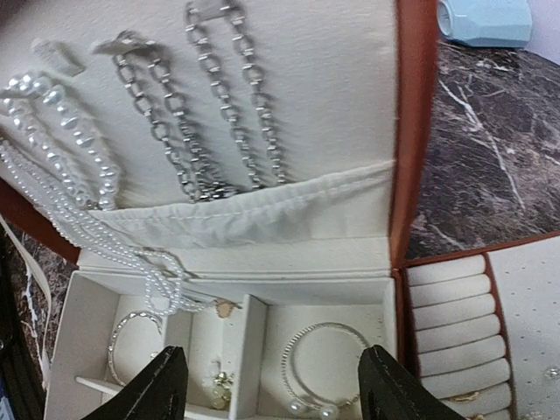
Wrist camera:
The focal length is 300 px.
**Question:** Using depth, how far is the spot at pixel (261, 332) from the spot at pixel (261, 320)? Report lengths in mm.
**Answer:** roughly 8 mm

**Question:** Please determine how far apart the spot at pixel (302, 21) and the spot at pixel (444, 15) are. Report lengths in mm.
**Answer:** roughly 355 mm

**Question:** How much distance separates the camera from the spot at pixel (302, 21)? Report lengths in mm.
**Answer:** roughly 65 mm

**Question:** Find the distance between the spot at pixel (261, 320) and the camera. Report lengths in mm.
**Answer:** roughly 188 mm

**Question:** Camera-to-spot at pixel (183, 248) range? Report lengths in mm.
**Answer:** roughly 169 mm

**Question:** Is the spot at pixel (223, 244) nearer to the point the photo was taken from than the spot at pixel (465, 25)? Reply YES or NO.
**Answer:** YES

